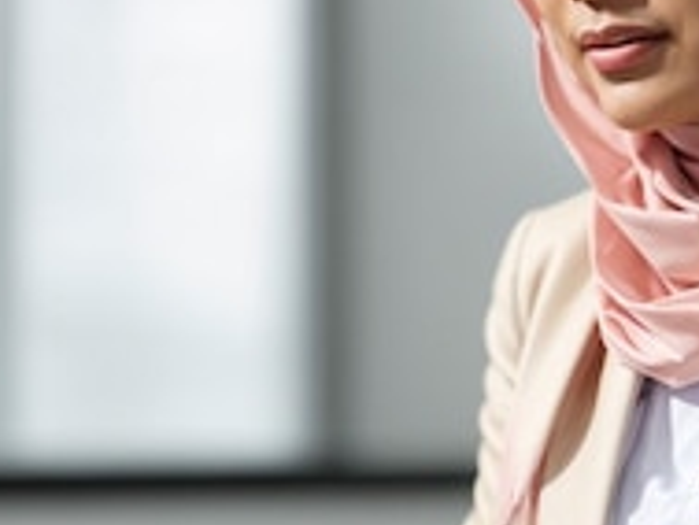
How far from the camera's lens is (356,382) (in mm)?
7123

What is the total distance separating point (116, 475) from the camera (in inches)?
252

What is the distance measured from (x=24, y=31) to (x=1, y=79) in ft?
0.35

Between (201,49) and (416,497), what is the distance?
103 centimetres

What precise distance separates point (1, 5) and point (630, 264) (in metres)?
4.72

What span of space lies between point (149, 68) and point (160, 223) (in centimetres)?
32

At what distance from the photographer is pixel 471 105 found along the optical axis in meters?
7.12

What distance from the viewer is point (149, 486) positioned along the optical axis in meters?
6.40

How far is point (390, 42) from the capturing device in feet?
23.5

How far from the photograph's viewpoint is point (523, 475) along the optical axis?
200cm

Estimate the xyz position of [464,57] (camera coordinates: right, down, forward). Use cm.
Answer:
(24, -44, 715)

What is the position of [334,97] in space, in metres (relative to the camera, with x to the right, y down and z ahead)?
(-0.03, -0.35, 7.14)

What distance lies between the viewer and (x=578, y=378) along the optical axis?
2016 millimetres

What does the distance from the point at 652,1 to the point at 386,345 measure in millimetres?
5222

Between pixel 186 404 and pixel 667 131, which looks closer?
pixel 667 131

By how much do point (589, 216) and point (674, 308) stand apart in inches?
8.1

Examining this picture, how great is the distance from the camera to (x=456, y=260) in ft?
23.3

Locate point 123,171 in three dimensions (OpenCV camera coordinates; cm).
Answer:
(-45, -18, 682)

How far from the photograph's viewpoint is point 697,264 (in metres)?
1.96
